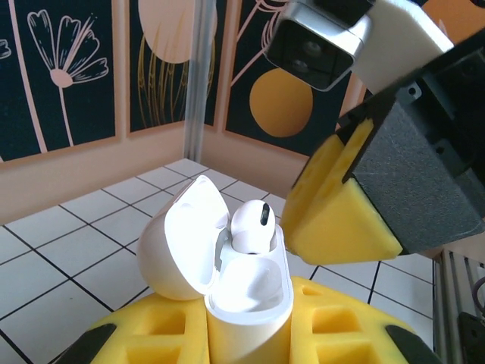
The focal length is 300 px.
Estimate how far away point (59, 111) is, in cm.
56.4
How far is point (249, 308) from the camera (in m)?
0.070
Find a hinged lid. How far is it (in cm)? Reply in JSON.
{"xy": [176, 255], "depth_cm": 6.4}
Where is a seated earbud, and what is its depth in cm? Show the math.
Position in the image: (253, 221)
Edges: (230, 227), (274, 227)
Size in pixels = 274 − 230 = 44 px
Actual size ≈ 1.5 cm
Depth = focal length × actual size / size in pixels = 300 × 1.5 / 44 = 10.2 cm
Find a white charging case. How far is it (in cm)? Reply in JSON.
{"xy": [189, 261], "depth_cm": 7.0}
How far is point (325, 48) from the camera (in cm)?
14.2
